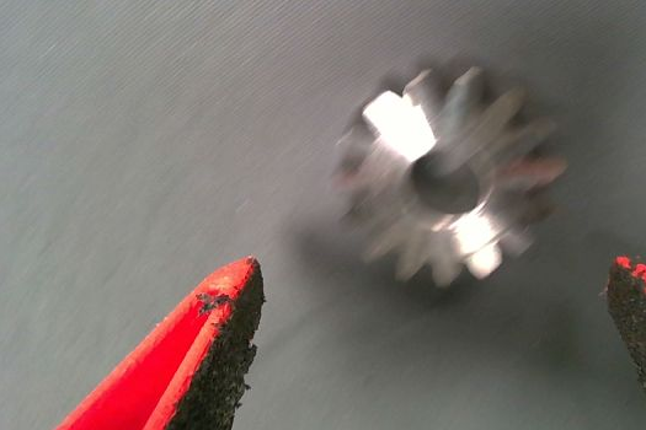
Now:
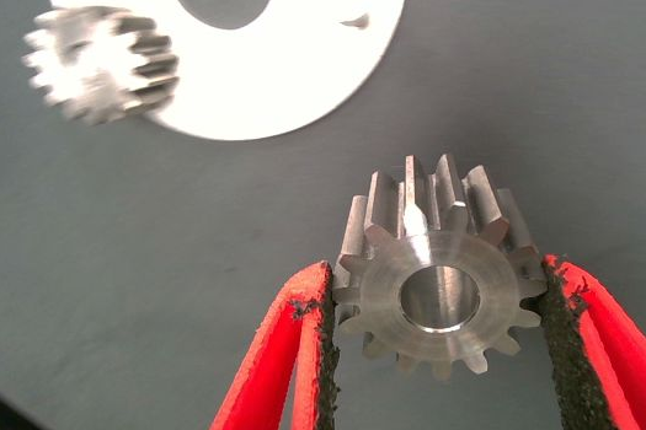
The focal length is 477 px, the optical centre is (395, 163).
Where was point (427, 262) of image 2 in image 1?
moved
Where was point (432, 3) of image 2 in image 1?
out of view
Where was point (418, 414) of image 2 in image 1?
out of view
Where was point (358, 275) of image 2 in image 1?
moved
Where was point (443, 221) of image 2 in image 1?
moved
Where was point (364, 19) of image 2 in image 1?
out of view
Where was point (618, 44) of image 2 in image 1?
[117, 35]
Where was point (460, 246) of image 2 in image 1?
moved
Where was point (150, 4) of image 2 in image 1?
out of view
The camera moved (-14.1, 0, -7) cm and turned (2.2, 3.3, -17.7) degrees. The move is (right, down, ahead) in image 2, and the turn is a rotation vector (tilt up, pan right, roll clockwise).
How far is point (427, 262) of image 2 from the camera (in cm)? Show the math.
In image 1: it moved, so can't triangulate
Estimated depth ≈ 8.6 cm
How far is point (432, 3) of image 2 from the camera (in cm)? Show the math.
In image 1: out of view, so can't triangulate
Estimated depth ≈ 17.6 cm
